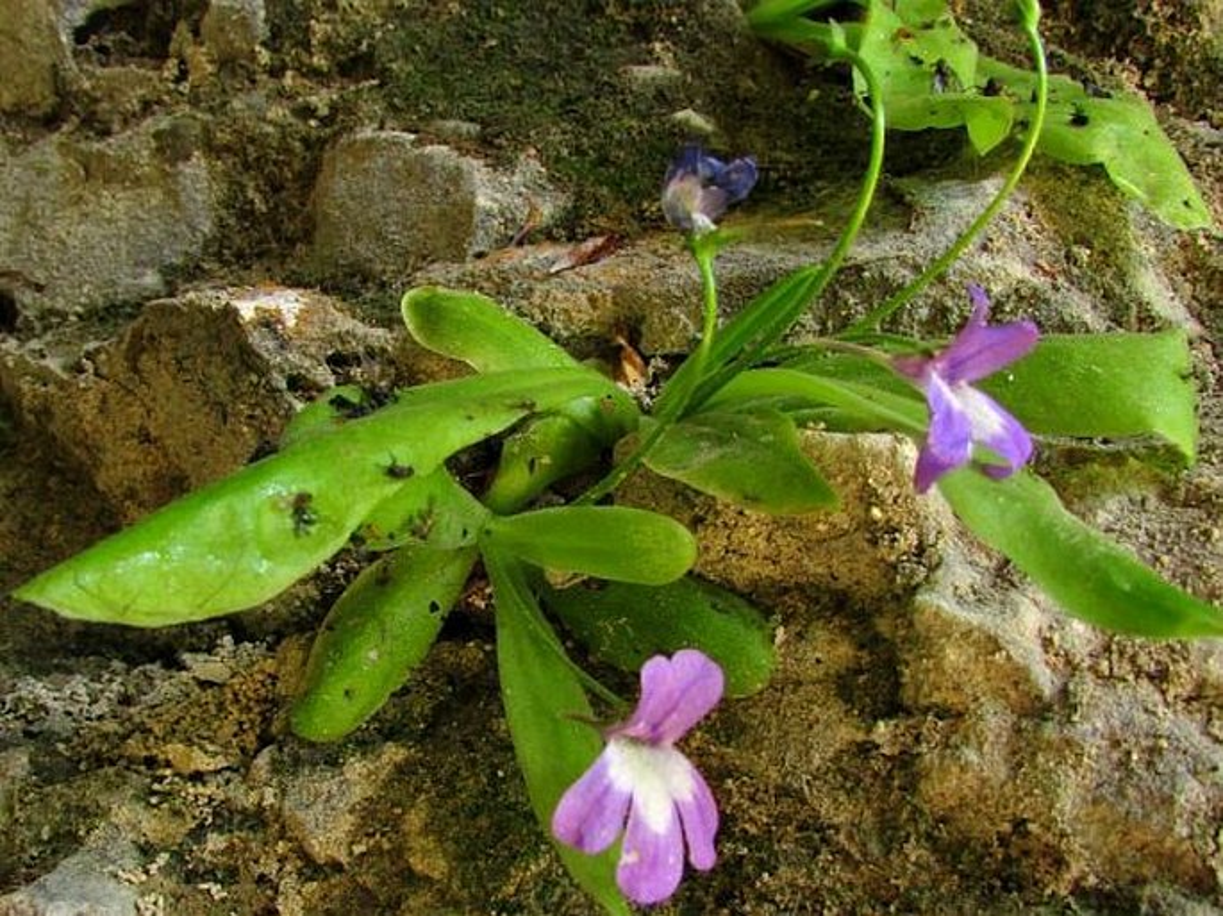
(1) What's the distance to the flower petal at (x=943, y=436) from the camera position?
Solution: about 19.7 cm
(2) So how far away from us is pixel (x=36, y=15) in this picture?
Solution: about 29.7 cm
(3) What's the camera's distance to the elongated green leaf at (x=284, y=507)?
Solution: about 20.4 cm
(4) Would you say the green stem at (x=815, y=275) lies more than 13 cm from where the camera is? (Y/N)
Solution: Y
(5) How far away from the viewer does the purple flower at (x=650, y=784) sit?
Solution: about 19.8 cm
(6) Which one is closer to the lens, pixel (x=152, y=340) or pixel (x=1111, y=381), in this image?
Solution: pixel (x=1111, y=381)
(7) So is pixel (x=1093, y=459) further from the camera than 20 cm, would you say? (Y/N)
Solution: Y
